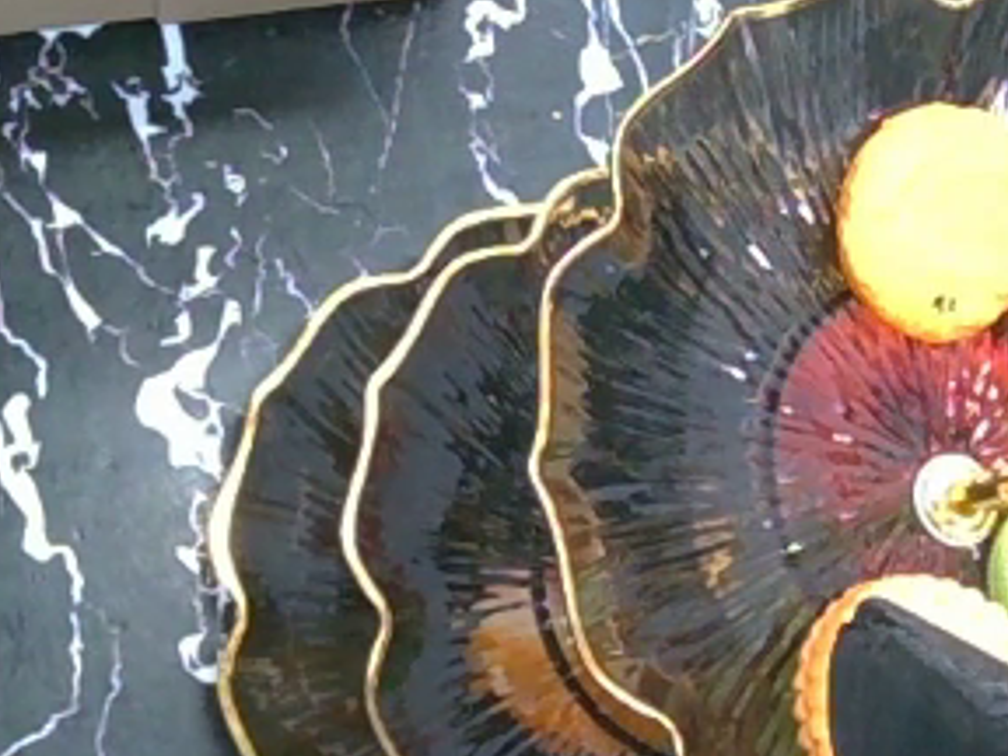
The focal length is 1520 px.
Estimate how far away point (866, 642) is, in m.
0.139
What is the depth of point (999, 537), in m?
0.263
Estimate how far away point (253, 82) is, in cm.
50.9
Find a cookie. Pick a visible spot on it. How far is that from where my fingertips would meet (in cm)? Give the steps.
Where the fingertips would meet: at (371, 611), depth ≈ 14.9 cm
Cookie: at (943, 204), depth ≈ 26.6 cm
Forward = object depth - fingertip depth = 26.6 - 14.9 = 11.7 cm
Right of the fingertips ≈ 9.9 cm
Down from the fingertips ≈ -5.8 cm
Distance = sqrt(forward^2 + right^2 + down^2) = sqrt(11.7^2 + 9.9^2 + (-5.8)^2) = 16.4 cm
